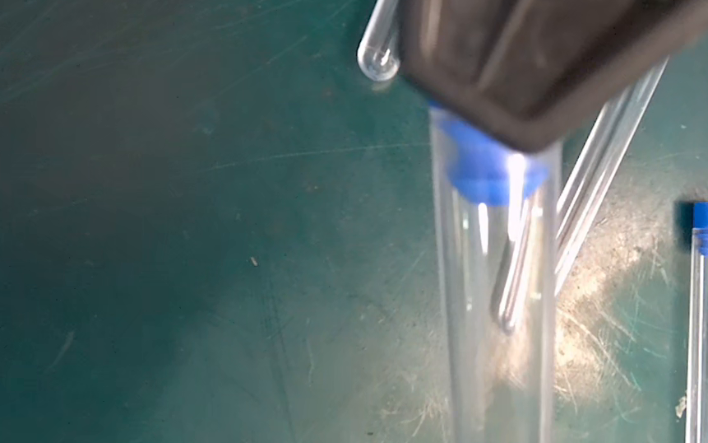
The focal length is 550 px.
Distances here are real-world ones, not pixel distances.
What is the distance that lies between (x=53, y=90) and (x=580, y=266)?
17.4 cm

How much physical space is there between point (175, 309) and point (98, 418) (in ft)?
0.117

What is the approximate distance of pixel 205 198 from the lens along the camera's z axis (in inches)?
7.35

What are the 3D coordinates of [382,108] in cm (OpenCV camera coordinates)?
(1.1, -3.5, 18.7)

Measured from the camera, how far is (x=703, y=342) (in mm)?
202

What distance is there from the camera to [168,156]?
7.28 inches

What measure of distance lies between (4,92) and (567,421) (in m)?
0.204

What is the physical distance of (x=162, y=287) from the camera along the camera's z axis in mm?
188

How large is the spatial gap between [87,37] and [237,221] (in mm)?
63

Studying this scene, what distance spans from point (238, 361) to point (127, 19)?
10.1 centimetres

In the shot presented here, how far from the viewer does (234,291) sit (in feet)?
0.622

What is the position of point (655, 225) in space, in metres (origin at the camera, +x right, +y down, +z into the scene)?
(0.119, 0.002, 0.196)

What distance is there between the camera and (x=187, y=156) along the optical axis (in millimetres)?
185

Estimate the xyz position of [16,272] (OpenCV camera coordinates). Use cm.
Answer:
(-8.9, 1.2, 18.6)

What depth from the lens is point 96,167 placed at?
0.184m

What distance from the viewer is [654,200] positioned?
19.5 cm

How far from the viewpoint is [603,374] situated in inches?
7.90

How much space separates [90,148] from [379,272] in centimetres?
9.0
